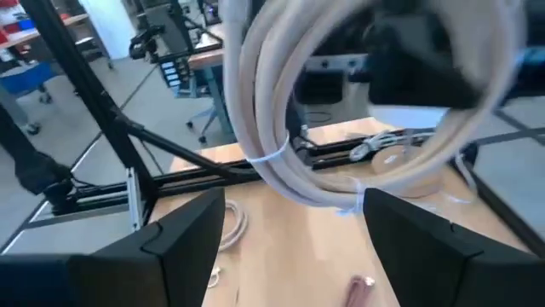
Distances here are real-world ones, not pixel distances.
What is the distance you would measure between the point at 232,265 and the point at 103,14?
5.76m

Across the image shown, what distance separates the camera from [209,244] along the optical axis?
0.283 feet

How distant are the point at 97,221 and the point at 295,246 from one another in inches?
77.55

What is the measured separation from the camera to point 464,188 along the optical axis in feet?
1.81

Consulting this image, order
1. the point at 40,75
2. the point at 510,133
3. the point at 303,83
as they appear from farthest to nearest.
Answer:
the point at 40,75
the point at 510,133
the point at 303,83

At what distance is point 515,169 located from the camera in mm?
1632

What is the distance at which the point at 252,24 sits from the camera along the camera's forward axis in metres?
0.11

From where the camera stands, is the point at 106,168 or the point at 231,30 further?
the point at 106,168

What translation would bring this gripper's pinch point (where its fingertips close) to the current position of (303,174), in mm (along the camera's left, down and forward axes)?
(-7, -6, 41)

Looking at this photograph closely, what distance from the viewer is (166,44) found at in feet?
6.45

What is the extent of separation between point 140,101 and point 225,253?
11.932 ft

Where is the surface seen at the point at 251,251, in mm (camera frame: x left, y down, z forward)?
(39, 195, 535)

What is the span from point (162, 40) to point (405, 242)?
7.301ft

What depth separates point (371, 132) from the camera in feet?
2.44

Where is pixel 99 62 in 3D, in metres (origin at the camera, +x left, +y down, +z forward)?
(3.375, -1.742, 5.342)

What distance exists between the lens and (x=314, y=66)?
212 millimetres

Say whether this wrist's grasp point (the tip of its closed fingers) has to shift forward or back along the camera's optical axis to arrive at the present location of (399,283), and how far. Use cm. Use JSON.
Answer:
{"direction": "back", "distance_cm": 2.6}

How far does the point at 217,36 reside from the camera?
192.6 centimetres

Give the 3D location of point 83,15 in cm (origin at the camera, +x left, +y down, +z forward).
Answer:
(327.4, -235.7, 473.1)

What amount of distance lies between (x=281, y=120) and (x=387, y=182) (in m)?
0.08

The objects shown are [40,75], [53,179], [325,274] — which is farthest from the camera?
[40,75]

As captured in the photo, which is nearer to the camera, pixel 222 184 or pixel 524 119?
pixel 222 184

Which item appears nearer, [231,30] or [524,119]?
[231,30]

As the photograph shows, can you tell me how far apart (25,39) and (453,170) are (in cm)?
517.1

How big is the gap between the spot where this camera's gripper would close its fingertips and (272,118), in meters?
0.04

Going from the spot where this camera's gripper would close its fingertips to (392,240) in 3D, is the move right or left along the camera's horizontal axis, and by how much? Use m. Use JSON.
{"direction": "right", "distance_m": 0.028}

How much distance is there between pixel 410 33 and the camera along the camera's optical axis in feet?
0.57
